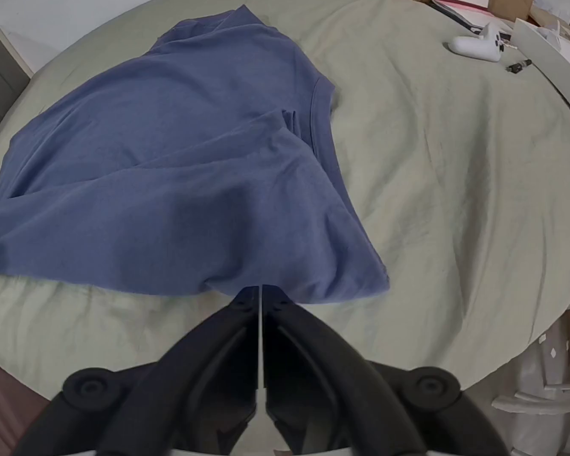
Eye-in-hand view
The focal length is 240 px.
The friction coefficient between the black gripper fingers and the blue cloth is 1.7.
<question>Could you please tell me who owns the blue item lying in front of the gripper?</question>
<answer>The photo can't show that.</answer>
<question>Which of these two is further from the camera: the shirt at [180, 171], point [313, 245]? Format: JSON</question>
<answer>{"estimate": "shirt at [180, 171]"}</answer>
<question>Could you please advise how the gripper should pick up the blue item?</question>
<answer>Pinch an edge and lift gently.</answer>
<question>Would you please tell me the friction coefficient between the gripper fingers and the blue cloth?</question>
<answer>The friction coefficient between them is 1.7.</answer>
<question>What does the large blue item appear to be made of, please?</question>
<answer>Soft fabric</answer>
